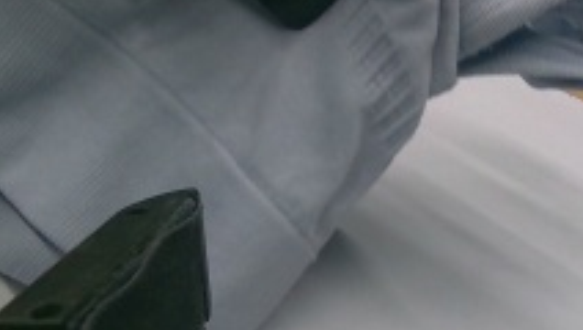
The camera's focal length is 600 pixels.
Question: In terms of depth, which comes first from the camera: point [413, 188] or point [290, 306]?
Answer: Between point [413, 188] and point [290, 306], the one that comes first in depth is point [290, 306].

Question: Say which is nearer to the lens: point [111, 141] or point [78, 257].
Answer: Looking at point [111, 141] and point [78, 257], the camera sits closer to point [78, 257].

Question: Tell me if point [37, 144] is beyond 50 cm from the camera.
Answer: No

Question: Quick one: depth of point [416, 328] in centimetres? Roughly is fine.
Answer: Point [416, 328] sits 22 cm from the camera.

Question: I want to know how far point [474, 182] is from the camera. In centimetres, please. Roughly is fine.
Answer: The camera is separated from point [474, 182] by 32 cm.

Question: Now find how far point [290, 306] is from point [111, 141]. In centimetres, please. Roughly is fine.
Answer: Point [111, 141] and point [290, 306] sit about 9 cm from each other.

